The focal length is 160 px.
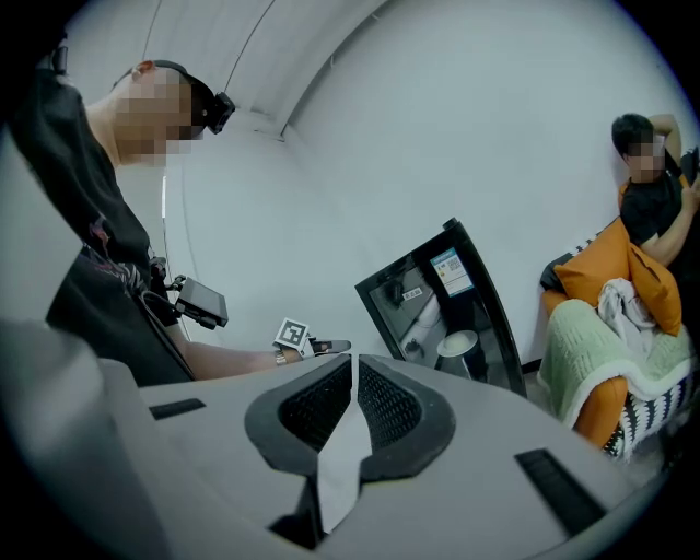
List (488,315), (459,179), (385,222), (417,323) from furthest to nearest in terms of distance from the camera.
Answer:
(385,222), (459,179), (417,323), (488,315)

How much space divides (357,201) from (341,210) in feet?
0.456

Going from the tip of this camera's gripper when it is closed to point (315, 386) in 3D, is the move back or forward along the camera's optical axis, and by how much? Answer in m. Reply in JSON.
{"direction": "back", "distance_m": 0.034}

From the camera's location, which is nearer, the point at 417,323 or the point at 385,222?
the point at 417,323

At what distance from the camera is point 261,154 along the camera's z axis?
1123 mm

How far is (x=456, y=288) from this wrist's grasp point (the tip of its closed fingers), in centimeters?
38.3

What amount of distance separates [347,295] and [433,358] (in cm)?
59.8

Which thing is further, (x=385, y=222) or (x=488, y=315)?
(x=385, y=222)

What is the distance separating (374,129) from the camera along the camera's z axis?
2.859 ft

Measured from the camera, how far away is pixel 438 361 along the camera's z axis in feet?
1.536

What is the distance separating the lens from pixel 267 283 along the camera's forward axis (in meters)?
0.732

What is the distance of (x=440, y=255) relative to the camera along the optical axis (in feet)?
1.248

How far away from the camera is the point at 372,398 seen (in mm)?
87

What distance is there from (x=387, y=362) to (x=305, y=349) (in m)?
0.310

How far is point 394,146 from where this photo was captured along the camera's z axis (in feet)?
2.712

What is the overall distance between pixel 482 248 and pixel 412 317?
1.854ft

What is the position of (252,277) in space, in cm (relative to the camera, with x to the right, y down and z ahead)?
(-45.6, -0.1, 70.0)

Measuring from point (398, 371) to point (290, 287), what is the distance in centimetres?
78.1

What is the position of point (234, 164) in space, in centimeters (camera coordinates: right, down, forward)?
(-83.9, -81.9, 91.2)

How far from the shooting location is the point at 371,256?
107.9cm

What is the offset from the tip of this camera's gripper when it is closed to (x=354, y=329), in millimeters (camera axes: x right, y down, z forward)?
(32, 239, 790)

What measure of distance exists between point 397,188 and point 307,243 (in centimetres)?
63.1

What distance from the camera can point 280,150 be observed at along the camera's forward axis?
1295mm

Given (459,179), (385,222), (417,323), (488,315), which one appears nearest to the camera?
(488,315)

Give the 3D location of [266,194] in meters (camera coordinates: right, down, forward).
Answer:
(-0.559, -0.555, 0.961)

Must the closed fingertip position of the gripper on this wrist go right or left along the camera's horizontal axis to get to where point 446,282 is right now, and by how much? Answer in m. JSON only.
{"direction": "right", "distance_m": 0.252}

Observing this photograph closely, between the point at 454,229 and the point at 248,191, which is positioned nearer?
the point at 454,229
